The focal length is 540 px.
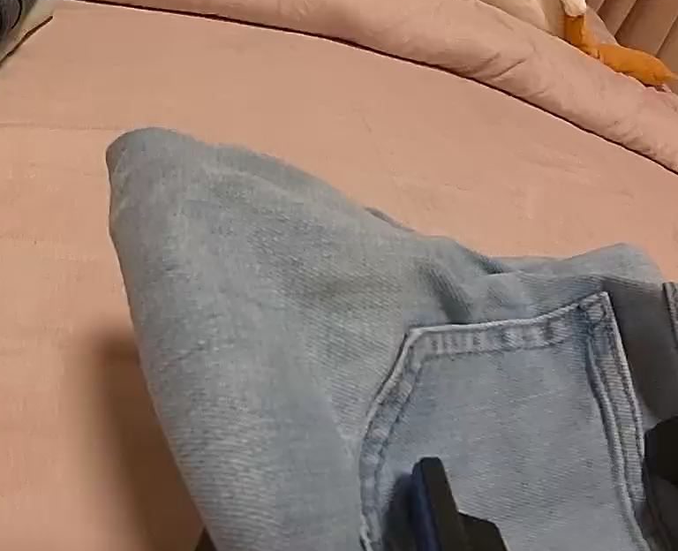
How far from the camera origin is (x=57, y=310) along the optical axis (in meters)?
0.230

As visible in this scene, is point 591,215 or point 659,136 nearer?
point 591,215

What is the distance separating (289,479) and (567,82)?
0.730 meters

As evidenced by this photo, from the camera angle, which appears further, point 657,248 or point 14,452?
point 657,248

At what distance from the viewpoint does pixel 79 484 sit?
0.583 ft

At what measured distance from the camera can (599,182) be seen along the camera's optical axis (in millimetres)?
578

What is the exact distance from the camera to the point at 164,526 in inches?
7.00

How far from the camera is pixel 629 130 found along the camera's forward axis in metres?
0.710

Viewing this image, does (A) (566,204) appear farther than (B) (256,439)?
Yes

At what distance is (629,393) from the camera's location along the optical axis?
134 millimetres

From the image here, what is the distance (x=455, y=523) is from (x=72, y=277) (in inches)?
8.84

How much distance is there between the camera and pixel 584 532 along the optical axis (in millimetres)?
124

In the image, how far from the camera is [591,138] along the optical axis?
26.93 inches

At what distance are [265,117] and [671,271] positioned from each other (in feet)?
1.384

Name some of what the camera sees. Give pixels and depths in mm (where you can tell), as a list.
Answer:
- light blue pants [290, 327]
- back pocket [502, 433]: 126 mm

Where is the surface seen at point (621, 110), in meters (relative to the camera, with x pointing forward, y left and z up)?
(0.702, -0.412, 0.256)

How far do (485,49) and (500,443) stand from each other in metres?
0.614

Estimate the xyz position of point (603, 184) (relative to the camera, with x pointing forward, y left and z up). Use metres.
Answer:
(0.576, -0.307, 0.114)
